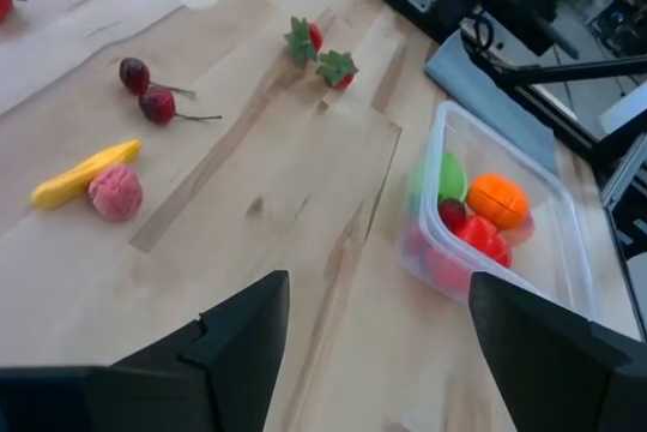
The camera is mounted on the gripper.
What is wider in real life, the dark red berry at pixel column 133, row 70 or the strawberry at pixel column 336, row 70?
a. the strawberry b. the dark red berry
a.

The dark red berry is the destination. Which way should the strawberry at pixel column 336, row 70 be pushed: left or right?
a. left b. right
a.

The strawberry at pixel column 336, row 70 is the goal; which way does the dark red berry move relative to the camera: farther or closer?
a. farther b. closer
a.

